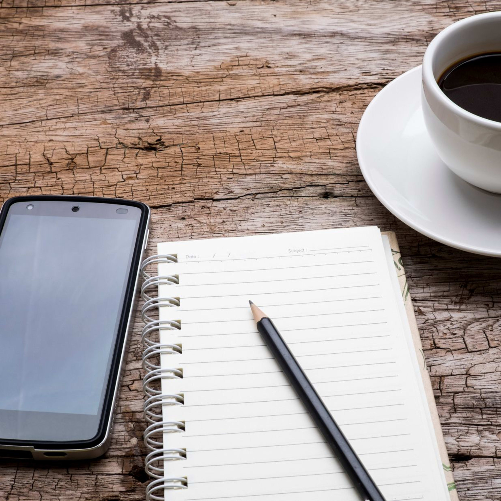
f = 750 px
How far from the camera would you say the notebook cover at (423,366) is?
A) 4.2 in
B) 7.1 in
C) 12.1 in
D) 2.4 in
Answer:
C
